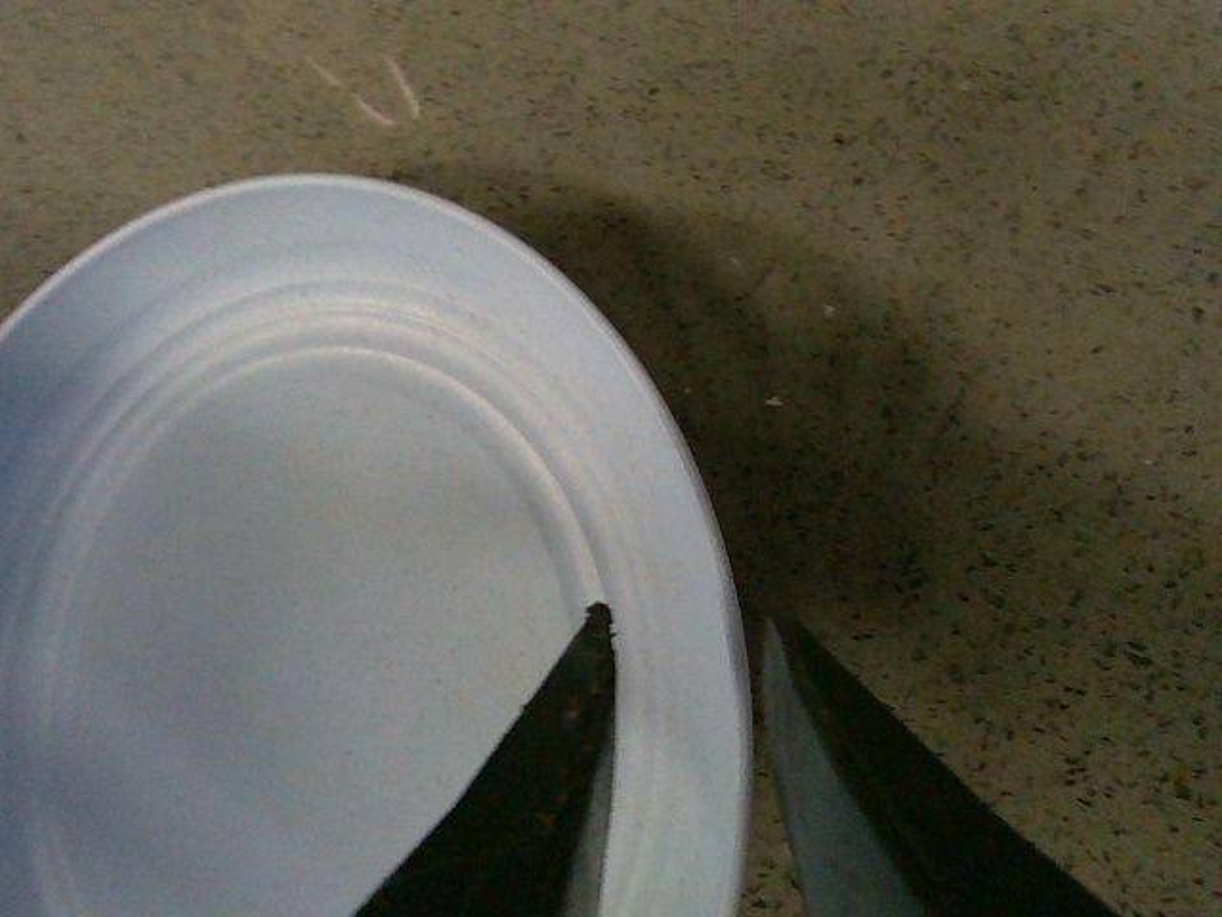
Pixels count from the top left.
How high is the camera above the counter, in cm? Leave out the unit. 16.4
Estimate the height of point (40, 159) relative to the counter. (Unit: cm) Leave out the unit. 0.0
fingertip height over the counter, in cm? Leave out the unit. 6.3
